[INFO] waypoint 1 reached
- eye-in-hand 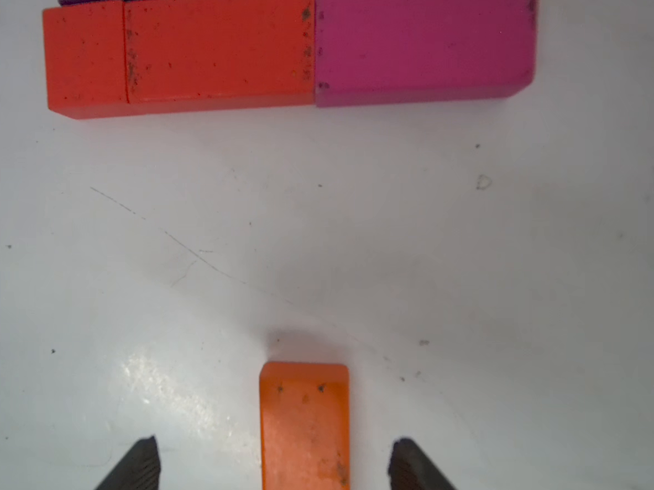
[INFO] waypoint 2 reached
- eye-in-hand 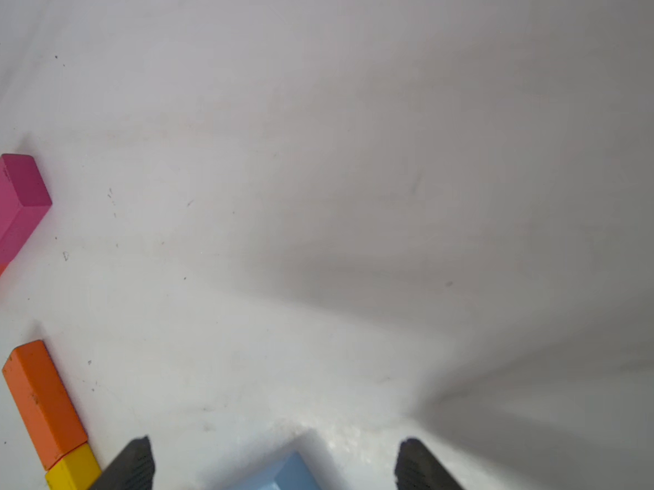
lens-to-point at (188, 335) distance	140 millimetres
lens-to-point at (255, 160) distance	118 millimetres
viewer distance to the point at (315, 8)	105 millimetres
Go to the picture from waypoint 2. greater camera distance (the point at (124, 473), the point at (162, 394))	The point at (162, 394)
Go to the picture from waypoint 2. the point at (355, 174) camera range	107 millimetres
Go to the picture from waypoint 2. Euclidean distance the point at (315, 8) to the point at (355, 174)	44 millimetres
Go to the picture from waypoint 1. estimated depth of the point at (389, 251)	129 millimetres
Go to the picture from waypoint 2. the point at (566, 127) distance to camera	88 millimetres
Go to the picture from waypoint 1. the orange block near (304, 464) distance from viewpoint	116 millimetres
